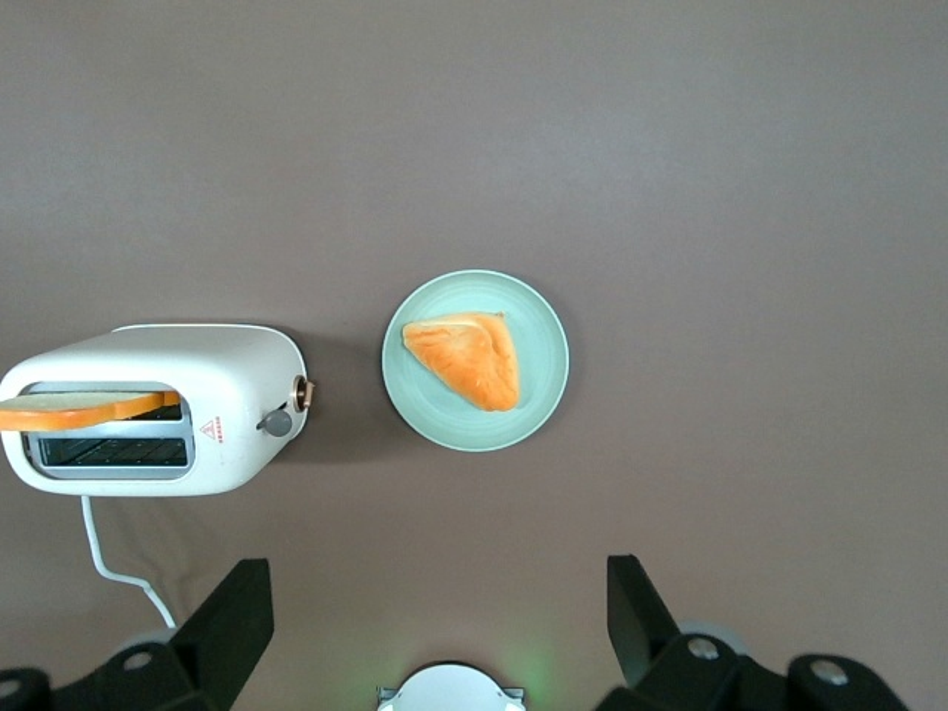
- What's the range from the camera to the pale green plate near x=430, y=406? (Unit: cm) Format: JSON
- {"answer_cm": 64.1}
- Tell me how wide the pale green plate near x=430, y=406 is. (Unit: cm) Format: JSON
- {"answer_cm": 20.0}
